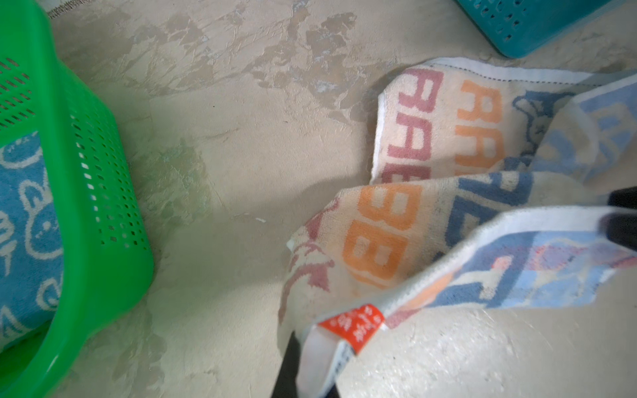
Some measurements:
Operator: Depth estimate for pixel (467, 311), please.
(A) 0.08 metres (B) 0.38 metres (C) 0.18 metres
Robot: (C) 0.18 metres
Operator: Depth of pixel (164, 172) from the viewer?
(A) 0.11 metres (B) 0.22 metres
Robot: (B) 0.22 metres
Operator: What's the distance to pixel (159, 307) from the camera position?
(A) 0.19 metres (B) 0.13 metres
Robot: (A) 0.19 metres
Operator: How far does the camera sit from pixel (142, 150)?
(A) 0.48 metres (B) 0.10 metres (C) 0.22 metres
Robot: (C) 0.22 metres
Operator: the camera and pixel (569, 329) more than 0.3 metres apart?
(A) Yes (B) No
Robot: (B) No
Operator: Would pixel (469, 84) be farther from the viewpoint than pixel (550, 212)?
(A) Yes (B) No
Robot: (A) Yes
